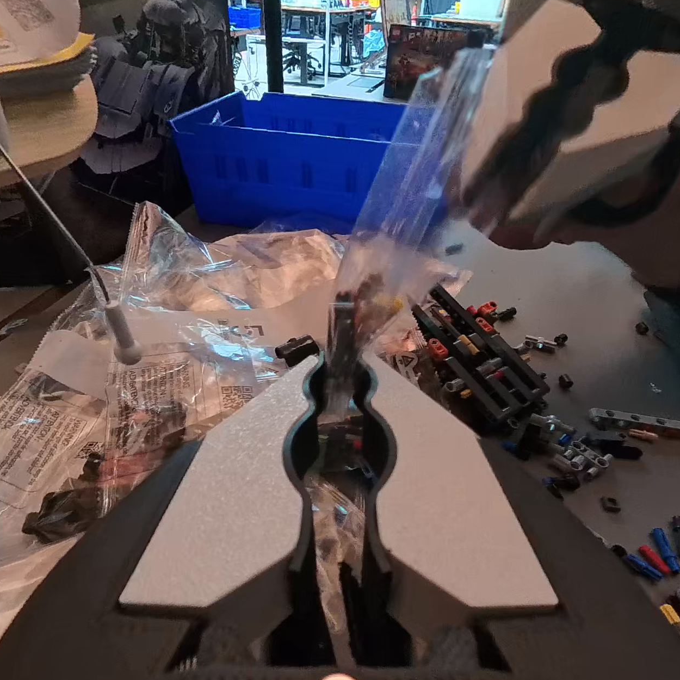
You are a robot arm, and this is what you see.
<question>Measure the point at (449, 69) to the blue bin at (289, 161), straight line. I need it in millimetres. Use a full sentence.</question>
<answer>The point at (449, 69) and the blue bin at (289, 161) sit about 381 millimetres from each other.</answer>
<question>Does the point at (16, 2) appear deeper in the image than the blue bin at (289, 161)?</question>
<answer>no</answer>
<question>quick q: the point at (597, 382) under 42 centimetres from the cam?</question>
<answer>yes</answer>
